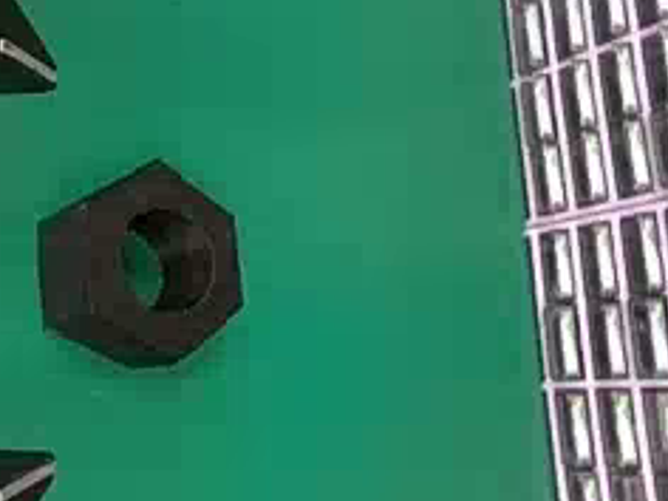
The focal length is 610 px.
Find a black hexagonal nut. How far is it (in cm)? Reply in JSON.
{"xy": [151, 205], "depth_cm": 28.6}
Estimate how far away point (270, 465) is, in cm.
37.7
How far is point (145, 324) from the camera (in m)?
0.276
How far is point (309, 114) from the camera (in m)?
0.448
